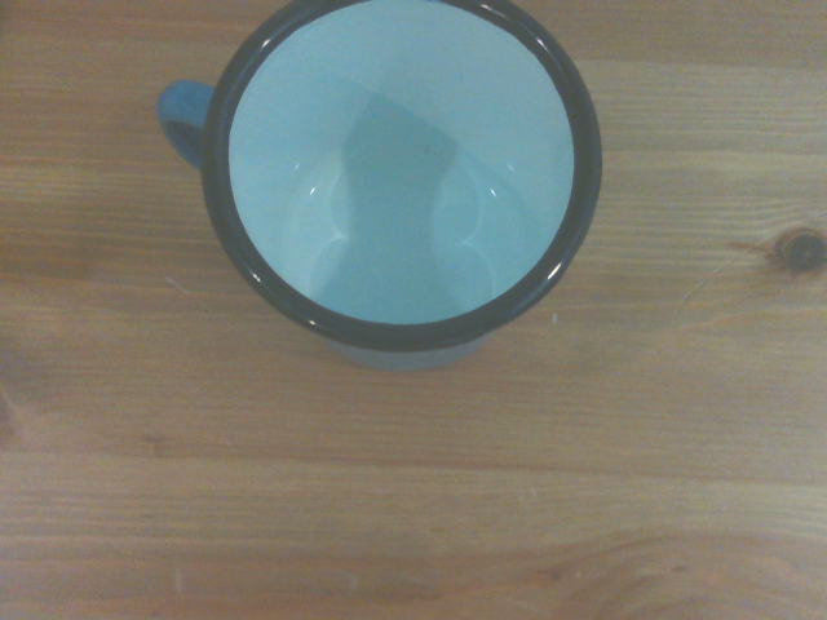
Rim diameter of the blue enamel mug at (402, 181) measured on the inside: 8 cm
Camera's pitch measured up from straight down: 13°
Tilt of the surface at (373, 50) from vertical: 2°
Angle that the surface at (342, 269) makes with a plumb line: 83°
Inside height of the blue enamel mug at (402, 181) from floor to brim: 8 cm
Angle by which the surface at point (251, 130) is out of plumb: 0°
